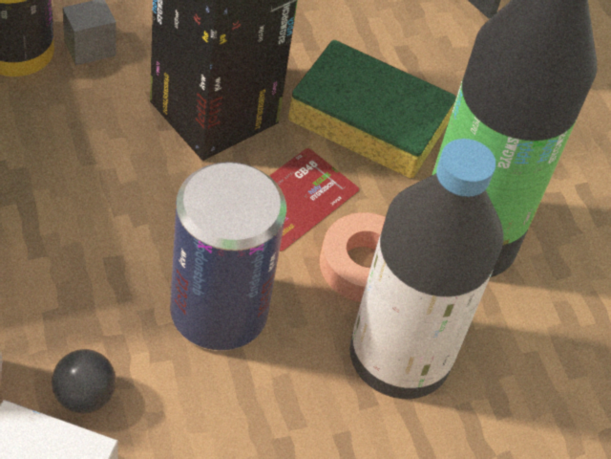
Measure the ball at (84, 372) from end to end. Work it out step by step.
Actual size: about 3.9 cm
Edge pixels: (84, 349), (84, 413)
Size in the image = 413 - 349 = 64 px
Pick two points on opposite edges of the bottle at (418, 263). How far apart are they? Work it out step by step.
Actual size: about 6.7 cm
Edge pixels: (376, 249), (485, 286)
Size in the image = sqrt((485 - 376)^2 + (286 - 249)^2) = 115 px
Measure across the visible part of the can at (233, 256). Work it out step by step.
Actual size: about 6.4 cm
Edge pixels: (173, 253), (277, 259)
Size in the image = sqrt((277 - 173)^2 + (259 - 253)^2) = 104 px
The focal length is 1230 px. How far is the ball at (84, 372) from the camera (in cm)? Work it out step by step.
Distance from the camera = focal length * actual size / size in the image = 1230 * 3.9 / 64 = 75.0 cm
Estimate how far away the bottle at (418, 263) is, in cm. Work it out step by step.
Distance from the camera = focal length * actual size / size in the image = 1230 * 6.7 / 115 = 71.7 cm
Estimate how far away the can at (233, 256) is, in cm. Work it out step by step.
Distance from the camera = focal length * actual size / size in the image = 1230 * 6.4 / 104 = 75.7 cm
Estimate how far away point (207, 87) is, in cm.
84.6
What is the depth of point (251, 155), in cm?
91.7
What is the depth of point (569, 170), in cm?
94.7
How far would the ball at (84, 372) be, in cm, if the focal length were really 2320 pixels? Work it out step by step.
Distance from the camera = focal length * actual size / size in the image = 2320 * 3.9 / 64 = 141.4 cm
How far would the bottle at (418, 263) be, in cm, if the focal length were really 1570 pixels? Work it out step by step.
Distance from the camera = focal length * actual size / size in the image = 1570 * 6.7 / 115 = 91.5 cm
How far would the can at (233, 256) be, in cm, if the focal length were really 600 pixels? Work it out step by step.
Distance from the camera = focal length * actual size / size in the image = 600 * 6.4 / 104 = 36.9 cm
